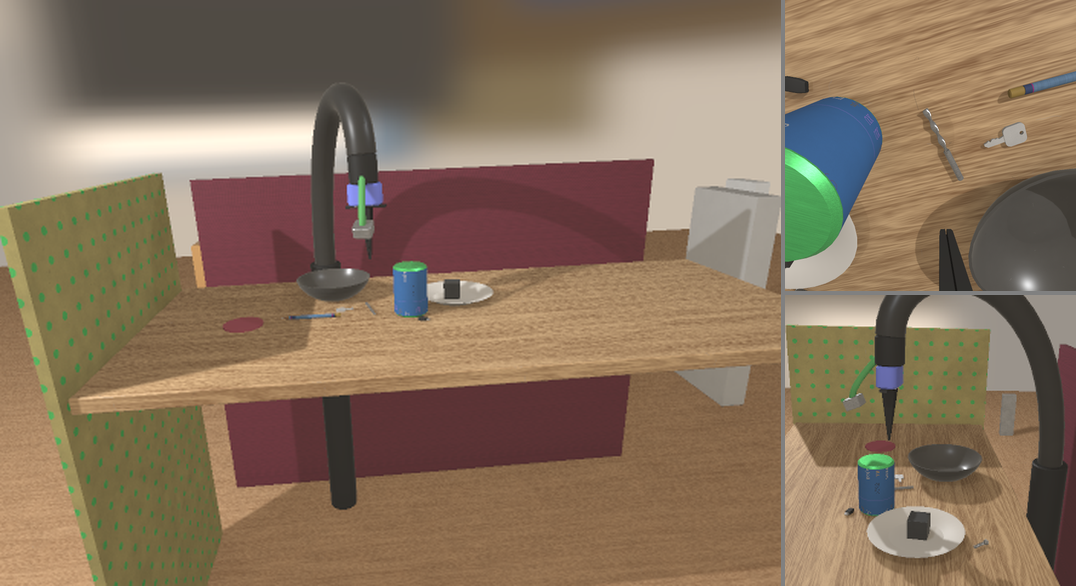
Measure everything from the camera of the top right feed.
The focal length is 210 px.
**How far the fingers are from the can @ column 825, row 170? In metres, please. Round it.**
0.06 metres

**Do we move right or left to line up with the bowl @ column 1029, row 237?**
right

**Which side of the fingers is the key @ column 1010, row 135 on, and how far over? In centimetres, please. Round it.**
right by 8 centimetres

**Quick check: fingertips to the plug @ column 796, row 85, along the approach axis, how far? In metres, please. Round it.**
0.12 metres

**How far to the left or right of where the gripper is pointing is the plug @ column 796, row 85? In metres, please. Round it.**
left by 0.11 metres

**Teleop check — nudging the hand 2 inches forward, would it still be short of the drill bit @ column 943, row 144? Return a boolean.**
true

